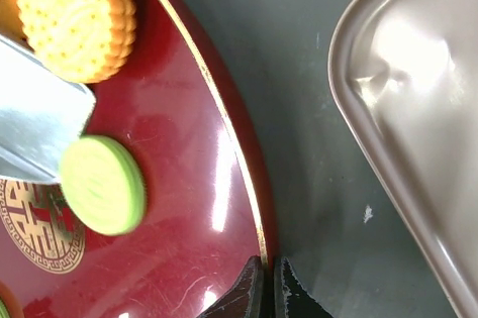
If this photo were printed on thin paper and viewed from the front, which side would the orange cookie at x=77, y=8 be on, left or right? left
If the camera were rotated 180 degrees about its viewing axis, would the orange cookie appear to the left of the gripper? no
